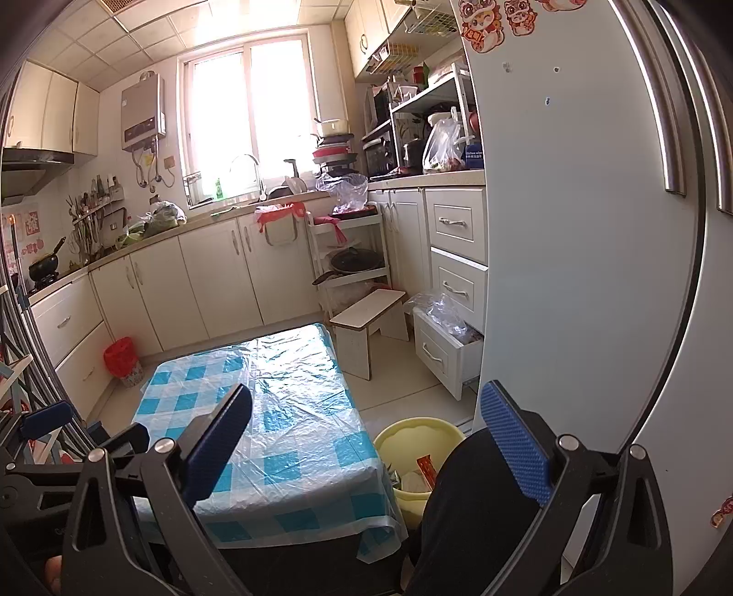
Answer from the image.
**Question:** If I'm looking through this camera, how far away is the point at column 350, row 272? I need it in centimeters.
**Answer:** 143.5 centimeters

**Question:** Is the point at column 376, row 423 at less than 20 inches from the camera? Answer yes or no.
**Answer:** no

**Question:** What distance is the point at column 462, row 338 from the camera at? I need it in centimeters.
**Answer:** 83.7 centimeters

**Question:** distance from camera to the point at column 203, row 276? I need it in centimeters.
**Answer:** 140.9 centimeters

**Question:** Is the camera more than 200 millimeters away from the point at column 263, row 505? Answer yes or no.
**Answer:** yes

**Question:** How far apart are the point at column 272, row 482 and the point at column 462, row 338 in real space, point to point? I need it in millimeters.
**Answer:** 688 millimeters

